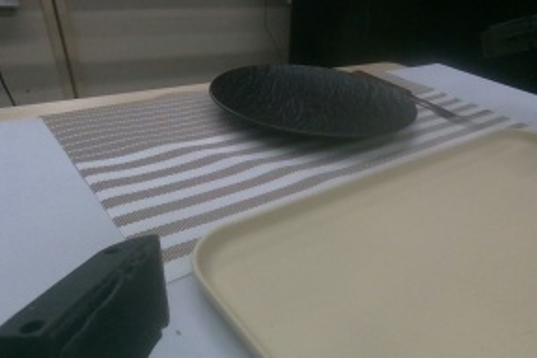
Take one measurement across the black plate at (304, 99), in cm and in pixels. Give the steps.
True size ≈ 20.6 cm
Edges: (209, 89), (417, 112)
Size in pixels = √((417 - 209)² + (112 - 89)²) = 209 px
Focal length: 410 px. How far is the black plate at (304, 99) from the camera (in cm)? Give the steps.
Distance = focal length · true size / size in pixels = 410 · 20.6 / 209 = 40.4 cm
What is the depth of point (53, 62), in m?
1.247
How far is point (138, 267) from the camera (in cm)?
8.0
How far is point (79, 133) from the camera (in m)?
0.339
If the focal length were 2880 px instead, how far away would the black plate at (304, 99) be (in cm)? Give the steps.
Distance = focal length · true size / size in pixels = 2880 · 20.6 / 209 = 283.9 cm
